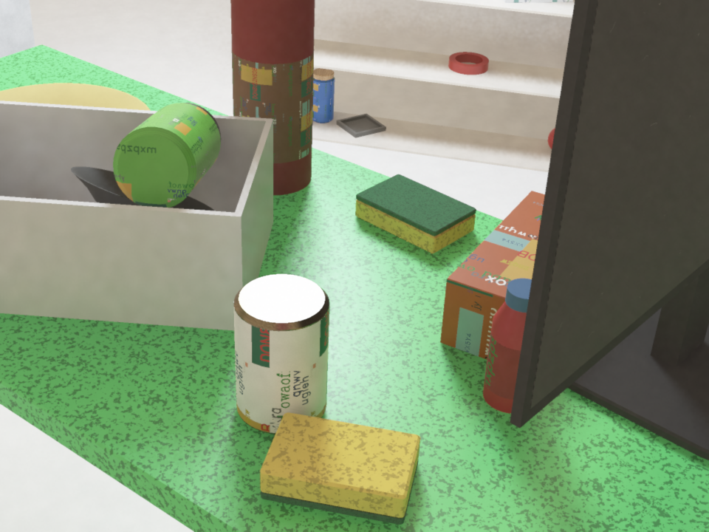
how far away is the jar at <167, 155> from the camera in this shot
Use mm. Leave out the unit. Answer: 916
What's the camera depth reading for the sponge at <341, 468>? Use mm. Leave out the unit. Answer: 776
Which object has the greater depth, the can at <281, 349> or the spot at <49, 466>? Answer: spot at <49, 466>
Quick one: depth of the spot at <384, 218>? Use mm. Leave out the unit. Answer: 1115
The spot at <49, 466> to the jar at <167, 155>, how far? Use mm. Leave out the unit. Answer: 1107
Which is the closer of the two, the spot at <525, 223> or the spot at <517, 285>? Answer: spot at <517, 285>
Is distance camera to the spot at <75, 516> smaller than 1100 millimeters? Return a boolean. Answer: false
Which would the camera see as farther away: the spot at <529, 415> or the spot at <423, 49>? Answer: spot at <423, 49>
